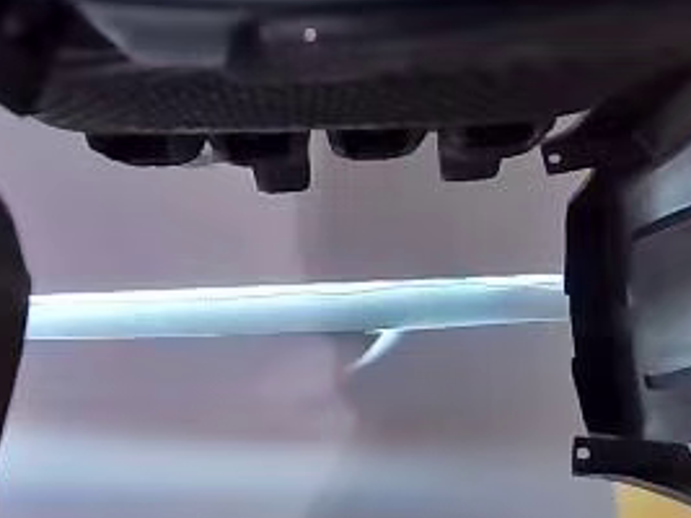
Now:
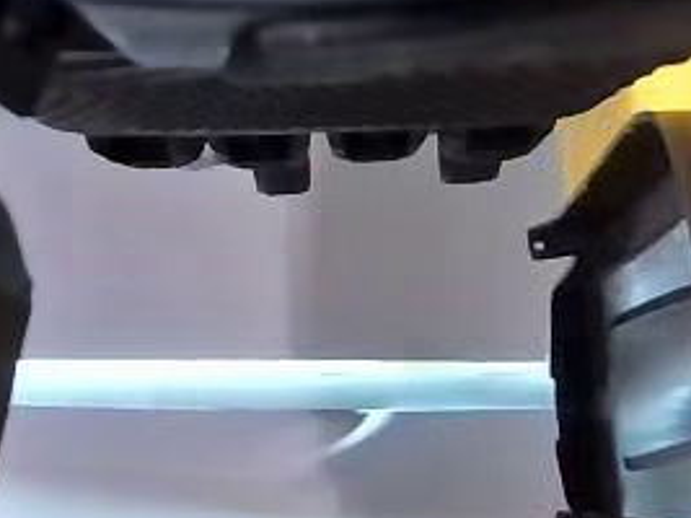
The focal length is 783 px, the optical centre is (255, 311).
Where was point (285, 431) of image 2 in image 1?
[298, 353]
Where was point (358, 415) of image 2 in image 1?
[372, 335]
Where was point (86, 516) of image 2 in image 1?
[104, 445]
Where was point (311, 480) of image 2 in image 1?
[326, 399]
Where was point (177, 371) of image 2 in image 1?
[186, 298]
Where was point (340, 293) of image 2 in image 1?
[349, 210]
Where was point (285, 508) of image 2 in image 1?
[302, 429]
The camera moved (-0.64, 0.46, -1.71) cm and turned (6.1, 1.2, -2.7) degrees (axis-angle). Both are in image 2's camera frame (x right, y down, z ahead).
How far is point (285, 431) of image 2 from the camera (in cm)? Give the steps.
In image 1: (298, 353)
Lens distortion: small
With the camera's turn undone = (298, 353) rotated by (-6.1, -1.2, 2.7) degrees = (278, 439)
Shift in y = 439 − 431 = 8 px, too small to triangulate
Estimated depth ≈ 76.0 cm
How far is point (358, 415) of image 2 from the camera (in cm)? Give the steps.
In image 1: (372, 335)
Lens distortion: small
With the camera's turn undone = (372, 335) rotated by (-6.1, -1.2, 2.7) degrees = (353, 424)
Shift in y = 424 − 415 = 9 px, too small to triangulate
Estimated depth ≈ 76.9 cm
